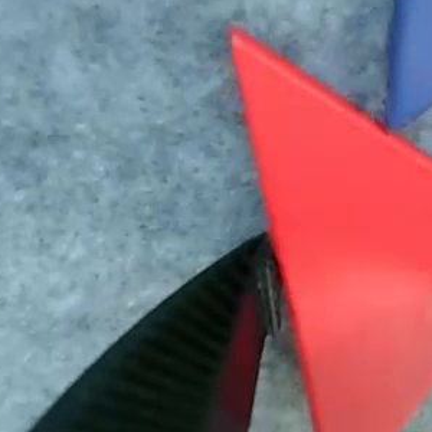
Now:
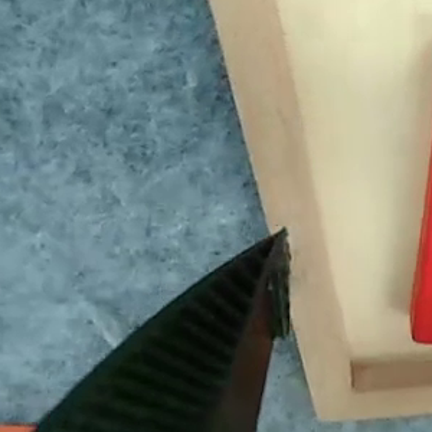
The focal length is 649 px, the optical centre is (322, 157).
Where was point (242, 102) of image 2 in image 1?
out of view
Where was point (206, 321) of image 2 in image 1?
on the gripper
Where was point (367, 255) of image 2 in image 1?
out of view
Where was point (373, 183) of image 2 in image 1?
out of view
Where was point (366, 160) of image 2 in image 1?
out of view
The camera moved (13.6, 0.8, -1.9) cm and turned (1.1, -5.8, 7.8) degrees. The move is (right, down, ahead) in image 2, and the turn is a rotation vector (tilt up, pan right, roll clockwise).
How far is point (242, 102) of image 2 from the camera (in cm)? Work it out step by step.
In image 1: out of view, so can't triangulate
Estimated depth ≈ 12.1 cm
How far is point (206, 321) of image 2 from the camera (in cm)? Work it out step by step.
In image 1: it moves with the camera, so can't triangulate
Estimated depth ≈ 10.3 cm
